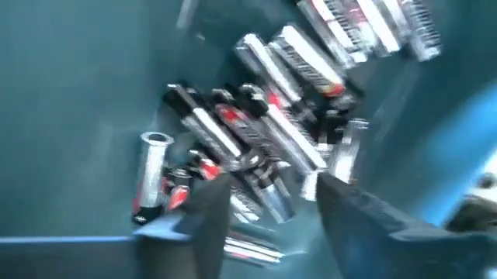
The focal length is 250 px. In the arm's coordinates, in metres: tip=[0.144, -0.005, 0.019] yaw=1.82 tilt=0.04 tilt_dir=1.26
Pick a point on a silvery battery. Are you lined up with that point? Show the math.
Silvery battery: pixel (311, 63)
Going straight down, the gripper lands at: (271, 157)
Offset right in the image ≈ 0.016 m
Offset up in the image ≈ 0.047 m
Image right, in the arm's axes = (cos(yaw), sin(yaw)) = (cos(1.82), sin(1.82)) = (-0.247, 0.969)
Image up, in the arm's axes = (-sin(yaw), cos(yaw)) = (-0.969, -0.247)
Move = offset right × image right + offset up × image up = 0.016 × (-0.247, 0.969) + 0.047 × (-0.969, -0.247) = (-0.049, 0.004) m
Goal = tip + move = (0.144, -0.005) + (-0.049, 0.004) = (0.095, -0.001) m
Distance to move = √((-0.049)² + 0.004²) = 0.049 m
Lined up (within 0.02 m)? 0.049 ≥ 0.02, so no
